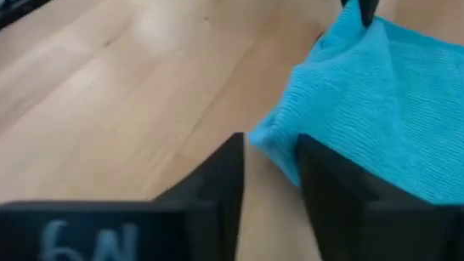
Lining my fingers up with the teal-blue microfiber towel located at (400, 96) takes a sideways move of 75 millimetres right.
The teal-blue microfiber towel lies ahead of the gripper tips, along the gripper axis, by 47 millimetres.
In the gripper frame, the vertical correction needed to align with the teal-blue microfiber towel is 9 millimetres up.
